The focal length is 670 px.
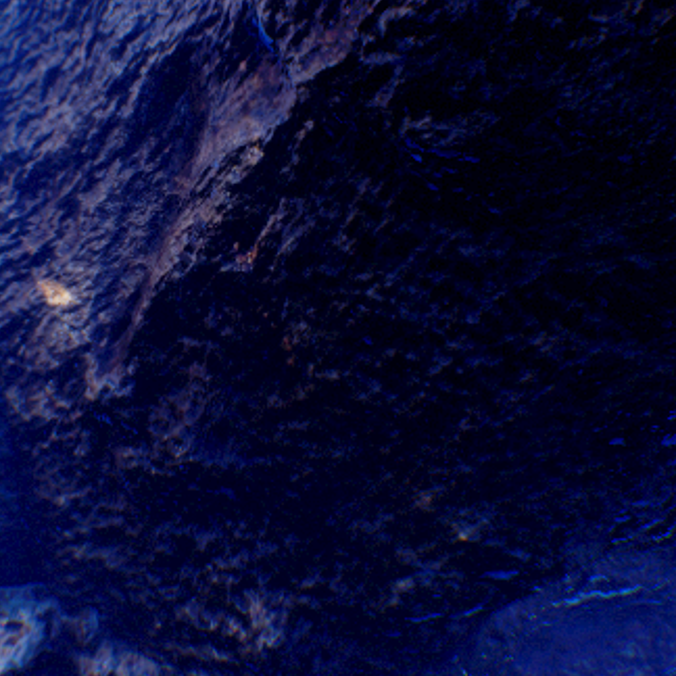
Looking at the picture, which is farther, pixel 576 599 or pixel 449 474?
pixel 576 599

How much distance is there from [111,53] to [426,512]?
269 cm

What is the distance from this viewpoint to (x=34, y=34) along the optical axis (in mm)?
3758

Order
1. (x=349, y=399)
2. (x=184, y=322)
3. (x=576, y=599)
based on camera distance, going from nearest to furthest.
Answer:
1. (x=349, y=399)
2. (x=184, y=322)
3. (x=576, y=599)

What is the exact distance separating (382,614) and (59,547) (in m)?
1.69

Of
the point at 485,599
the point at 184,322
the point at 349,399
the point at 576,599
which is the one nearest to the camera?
the point at 349,399

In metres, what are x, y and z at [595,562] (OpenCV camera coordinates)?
(0.99, 0.85, 3.11)

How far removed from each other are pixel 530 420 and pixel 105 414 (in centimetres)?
186

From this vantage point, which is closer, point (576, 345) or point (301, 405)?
point (576, 345)

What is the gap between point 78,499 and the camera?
3.42 metres

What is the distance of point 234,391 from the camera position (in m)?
2.85

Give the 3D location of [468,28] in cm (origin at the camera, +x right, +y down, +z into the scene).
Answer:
(36, -87, 183)

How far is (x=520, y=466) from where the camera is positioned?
8.40 feet

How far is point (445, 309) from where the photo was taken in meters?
2.37

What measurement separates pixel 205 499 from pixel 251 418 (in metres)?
0.49

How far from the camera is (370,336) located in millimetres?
2489

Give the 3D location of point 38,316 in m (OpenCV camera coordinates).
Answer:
(-1.68, -0.12, 3.55)

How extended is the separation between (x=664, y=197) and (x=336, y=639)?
2.23 m

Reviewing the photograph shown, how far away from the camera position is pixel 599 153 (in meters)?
1.91

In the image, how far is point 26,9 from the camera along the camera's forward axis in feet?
12.3

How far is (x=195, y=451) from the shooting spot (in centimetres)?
298

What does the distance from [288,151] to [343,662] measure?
7.31 ft

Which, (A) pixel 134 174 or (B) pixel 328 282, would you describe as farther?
(A) pixel 134 174
